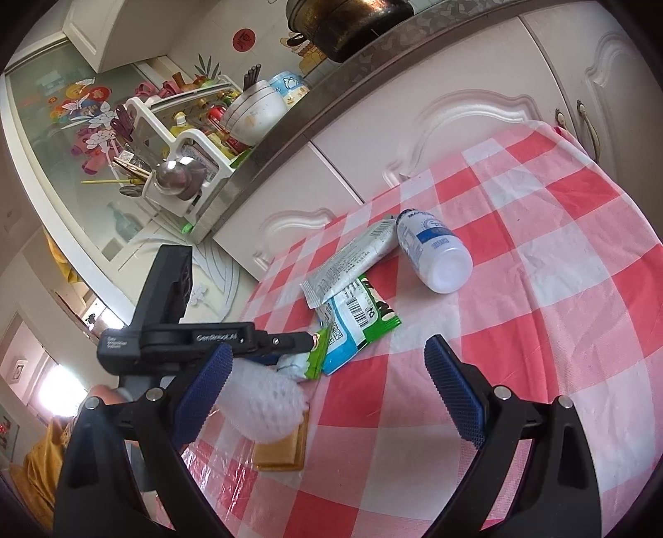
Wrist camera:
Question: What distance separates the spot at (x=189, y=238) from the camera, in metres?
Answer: Roughly 0.662 metres.

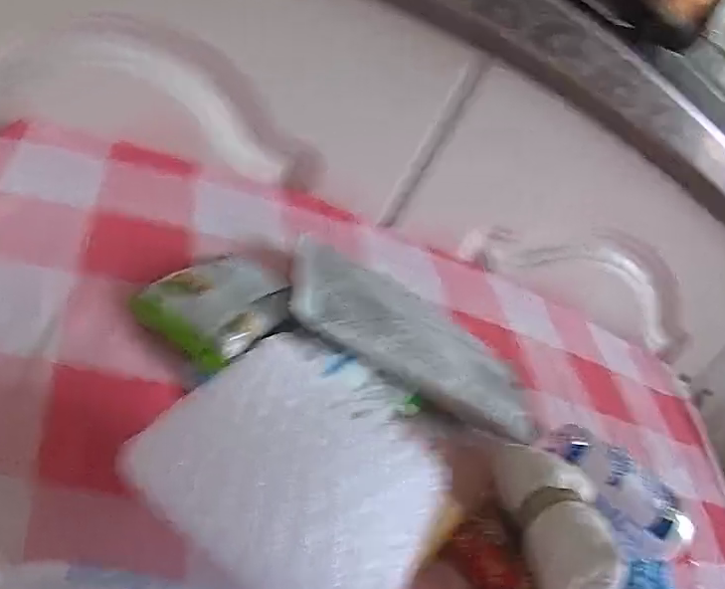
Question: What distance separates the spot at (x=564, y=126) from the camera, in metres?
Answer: Roughly 0.412 metres.

